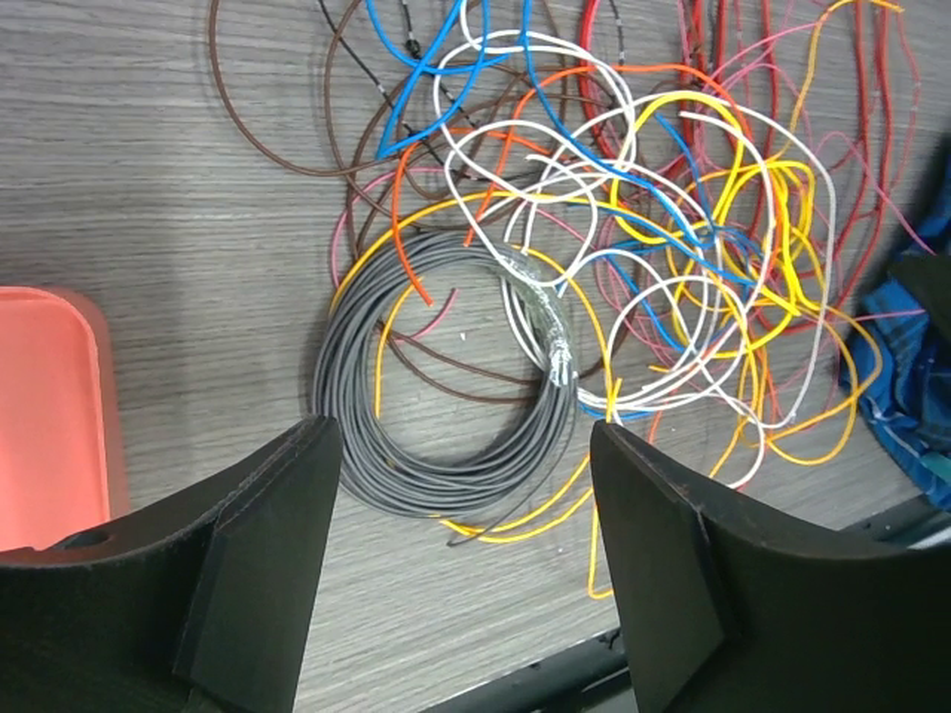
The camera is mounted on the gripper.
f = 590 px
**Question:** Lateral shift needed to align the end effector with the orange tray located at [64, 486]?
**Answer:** left 13.1 cm

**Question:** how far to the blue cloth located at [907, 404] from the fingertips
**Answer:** 40.9 cm

